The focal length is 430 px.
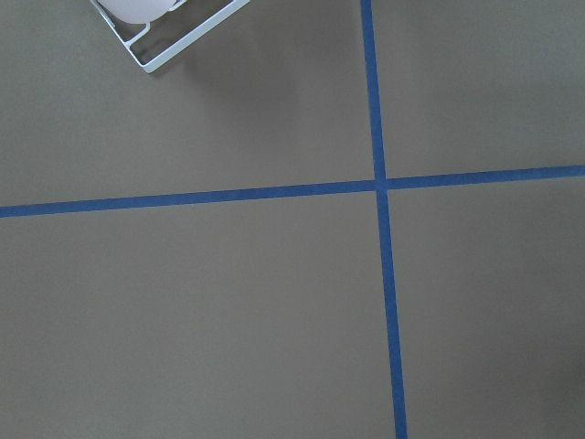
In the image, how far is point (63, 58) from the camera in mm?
398

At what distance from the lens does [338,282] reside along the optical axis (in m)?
0.377

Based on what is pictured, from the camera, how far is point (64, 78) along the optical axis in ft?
1.302

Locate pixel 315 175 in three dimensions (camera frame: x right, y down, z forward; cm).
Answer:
(2.1, -4.2, 38.2)

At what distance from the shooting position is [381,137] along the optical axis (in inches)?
15.01

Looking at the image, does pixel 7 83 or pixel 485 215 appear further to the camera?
pixel 7 83

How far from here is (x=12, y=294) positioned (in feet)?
1.274

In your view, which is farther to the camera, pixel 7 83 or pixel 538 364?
pixel 7 83

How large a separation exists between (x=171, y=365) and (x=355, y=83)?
302 mm

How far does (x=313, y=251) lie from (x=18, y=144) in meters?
0.292

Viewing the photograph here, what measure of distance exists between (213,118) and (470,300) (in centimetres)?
28.1

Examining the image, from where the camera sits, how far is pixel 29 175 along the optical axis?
0.394 meters

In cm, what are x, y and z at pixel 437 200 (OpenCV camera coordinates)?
(12.8, -1.9, 37.7)

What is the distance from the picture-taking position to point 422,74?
15.07 inches

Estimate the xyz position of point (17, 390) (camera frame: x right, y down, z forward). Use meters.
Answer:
(-0.250, 0.154, 0.384)

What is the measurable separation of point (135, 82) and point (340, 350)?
12.08 inches

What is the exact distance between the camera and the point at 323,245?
0.379 metres

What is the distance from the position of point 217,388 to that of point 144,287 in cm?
11.0

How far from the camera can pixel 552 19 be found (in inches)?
14.98

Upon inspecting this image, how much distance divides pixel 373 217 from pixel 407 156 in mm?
62
